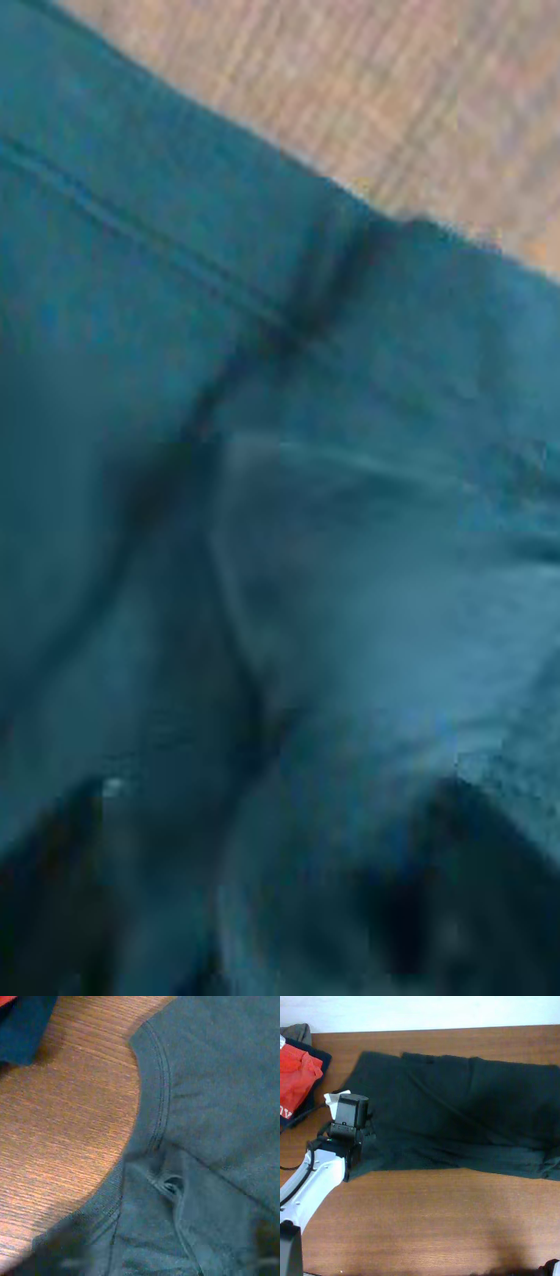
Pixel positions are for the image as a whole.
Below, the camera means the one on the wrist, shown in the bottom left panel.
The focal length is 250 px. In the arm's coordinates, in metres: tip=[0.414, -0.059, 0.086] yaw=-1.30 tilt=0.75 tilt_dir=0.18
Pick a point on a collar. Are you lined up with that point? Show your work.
Collar: at (155, 1097)
Going straight down, the gripper lands at: (160, 1219)
Gap right in the picture: about -0.005 m
Gap up in the picture: about 0.097 m
Picture right, in the arm's axes = (cos(yaw), sin(yaw)) = (cos(-1.30), sin(-1.30)) = (0.267, -0.964)
Picture up, in the arm's axes = (-sin(yaw), cos(yaw)) = (0.964, 0.267)
Move = gap right * picture right + gap up * picture up = -0.005 * (0.267, -0.964) + 0.097 * (0.964, 0.267) = (0.092, 0.031) m
Goal = tip + move = (0.414, -0.059) + (0.092, 0.031) = (0.506, -0.028) m
Length of the move = sqrt(0.092^2 + 0.031^2) = 0.097 m
Lined up (within 0.02 m)? 0.097 >= 0.02, so no
